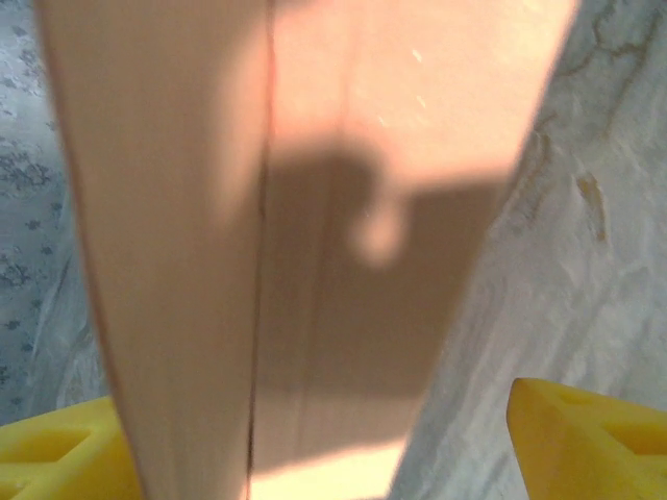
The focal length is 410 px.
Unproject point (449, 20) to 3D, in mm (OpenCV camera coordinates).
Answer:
(14, -28, 49)

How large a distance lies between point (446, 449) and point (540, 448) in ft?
0.271

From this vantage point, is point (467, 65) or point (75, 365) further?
point (75, 365)

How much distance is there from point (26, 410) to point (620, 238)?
56.2 cm

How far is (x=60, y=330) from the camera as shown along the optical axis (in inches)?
16.05

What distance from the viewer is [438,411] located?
0.158 meters

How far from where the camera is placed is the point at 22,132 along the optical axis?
1.451ft

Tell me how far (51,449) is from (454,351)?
0.128 metres

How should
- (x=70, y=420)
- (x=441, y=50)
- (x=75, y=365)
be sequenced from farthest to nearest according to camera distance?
(x=75, y=365), (x=70, y=420), (x=441, y=50)

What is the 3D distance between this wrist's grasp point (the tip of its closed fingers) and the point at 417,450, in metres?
0.086

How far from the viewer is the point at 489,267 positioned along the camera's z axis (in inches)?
6.02

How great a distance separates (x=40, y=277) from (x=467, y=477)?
1.682 ft

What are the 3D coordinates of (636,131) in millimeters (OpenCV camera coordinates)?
(95, -38, 129)

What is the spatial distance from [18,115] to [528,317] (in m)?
0.535

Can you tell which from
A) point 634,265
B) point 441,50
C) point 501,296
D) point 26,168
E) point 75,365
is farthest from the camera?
point 26,168

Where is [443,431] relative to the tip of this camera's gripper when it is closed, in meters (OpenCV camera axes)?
(0.039, 0.034, 0.062)

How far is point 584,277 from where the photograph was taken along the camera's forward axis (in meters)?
0.133

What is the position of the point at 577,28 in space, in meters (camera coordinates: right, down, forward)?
(0.085, -0.079, 0.144)

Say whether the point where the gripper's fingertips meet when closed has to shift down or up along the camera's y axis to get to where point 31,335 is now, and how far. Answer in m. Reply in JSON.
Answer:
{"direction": "down", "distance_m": 0.063}

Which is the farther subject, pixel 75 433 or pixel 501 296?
pixel 501 296

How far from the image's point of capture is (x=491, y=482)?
14.2 cm

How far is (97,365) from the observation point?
347 mm

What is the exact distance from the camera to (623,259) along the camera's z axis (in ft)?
0.417

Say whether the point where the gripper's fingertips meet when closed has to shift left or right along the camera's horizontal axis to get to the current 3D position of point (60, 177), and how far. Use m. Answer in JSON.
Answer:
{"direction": "left", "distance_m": 0.327}

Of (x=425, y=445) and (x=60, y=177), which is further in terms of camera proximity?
(x=60, y=177)

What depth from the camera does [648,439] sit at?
0.227 feet

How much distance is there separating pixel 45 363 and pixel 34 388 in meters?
0.037
